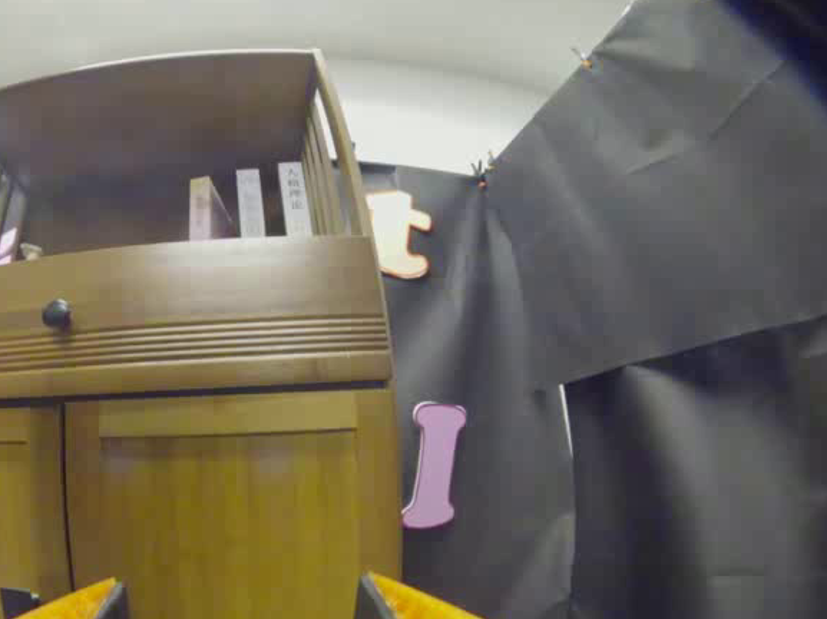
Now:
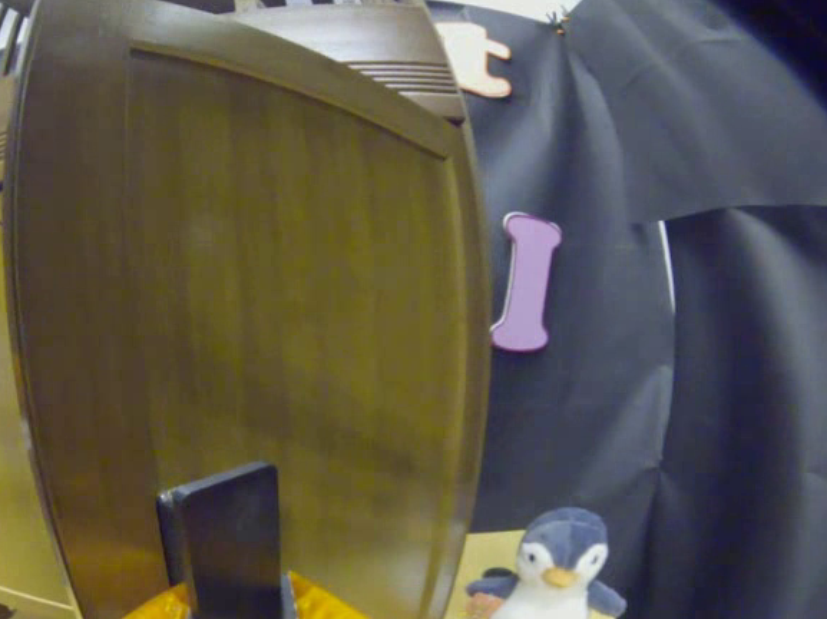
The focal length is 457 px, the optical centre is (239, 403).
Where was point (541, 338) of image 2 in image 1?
[448, 513]
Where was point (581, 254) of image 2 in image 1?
[485, 427]
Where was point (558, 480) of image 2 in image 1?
out of view
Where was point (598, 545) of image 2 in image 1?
out of view
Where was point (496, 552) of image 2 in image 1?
out of view
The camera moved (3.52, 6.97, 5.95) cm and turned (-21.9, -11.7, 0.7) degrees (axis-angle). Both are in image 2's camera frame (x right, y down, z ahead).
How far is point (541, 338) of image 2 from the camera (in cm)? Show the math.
Same point in image 1: (448, 513)
Lens distortion: too large to triangulate
Depth ~ 74.8 cm
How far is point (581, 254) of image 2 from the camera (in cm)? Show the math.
Same point in image 1: (485, 427)
Lens distortion: too large to triangulate
Depth ~ 67.5 cm
